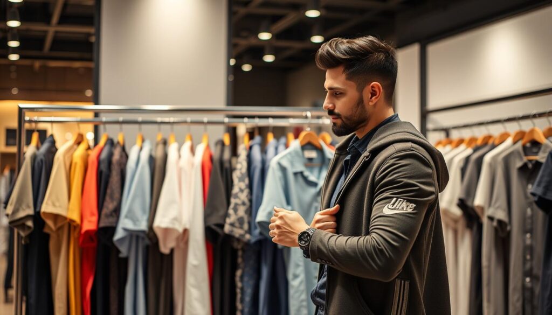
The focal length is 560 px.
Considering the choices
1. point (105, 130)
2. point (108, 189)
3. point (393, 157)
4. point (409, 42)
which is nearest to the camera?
point (393, 157)

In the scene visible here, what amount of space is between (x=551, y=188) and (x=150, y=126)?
2.36 m

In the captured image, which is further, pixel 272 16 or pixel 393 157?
pixel 272 16

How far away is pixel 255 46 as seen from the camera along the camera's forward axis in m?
7.13

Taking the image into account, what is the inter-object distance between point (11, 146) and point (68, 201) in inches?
73.6

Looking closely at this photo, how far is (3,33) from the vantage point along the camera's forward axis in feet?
14.4

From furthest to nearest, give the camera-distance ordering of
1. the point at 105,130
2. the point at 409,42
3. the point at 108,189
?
1. the point at 409,42
2. the point at 105,130
3. the point at 108,189

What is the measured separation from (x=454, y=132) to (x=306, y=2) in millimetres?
2213

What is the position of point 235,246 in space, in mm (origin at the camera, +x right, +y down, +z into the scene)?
(-202, 448, 2830)

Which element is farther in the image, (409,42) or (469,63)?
(409,42)

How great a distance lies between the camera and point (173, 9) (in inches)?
148

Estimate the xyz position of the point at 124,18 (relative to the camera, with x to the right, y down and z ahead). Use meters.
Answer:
(-0.99, -0.92, 3.69)

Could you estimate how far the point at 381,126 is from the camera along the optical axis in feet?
5.50

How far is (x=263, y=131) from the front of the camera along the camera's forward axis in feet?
25.8

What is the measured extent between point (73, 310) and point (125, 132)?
1.22 m

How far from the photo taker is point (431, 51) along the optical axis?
205 inches

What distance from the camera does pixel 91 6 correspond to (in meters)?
4.44

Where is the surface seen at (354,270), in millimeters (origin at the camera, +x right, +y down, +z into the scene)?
(205, 294, 1468)

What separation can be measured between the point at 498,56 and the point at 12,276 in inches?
190

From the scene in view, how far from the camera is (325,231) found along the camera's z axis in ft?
5.15

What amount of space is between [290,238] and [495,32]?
3.43 m

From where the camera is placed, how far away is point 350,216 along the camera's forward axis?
162cm

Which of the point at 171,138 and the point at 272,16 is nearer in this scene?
the point at 171,138
